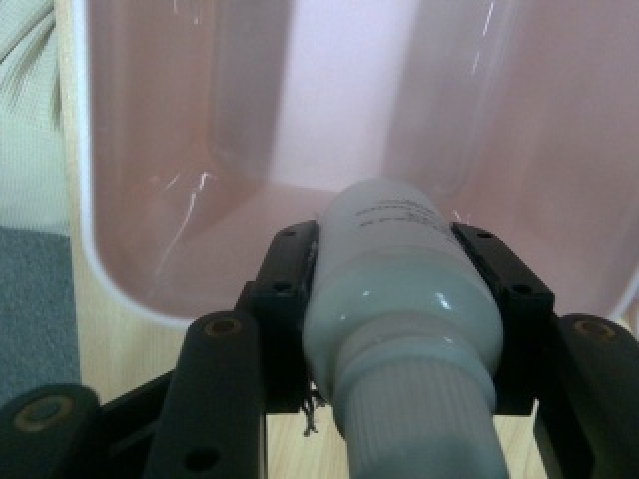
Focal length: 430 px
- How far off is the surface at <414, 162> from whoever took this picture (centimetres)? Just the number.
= 23.2
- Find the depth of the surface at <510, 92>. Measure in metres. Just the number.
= 0.213
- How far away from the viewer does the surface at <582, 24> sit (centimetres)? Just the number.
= 18.0
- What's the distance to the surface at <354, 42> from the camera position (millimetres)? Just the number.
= 207
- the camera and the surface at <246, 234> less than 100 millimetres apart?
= No
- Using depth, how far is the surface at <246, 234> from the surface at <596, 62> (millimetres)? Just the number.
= 167
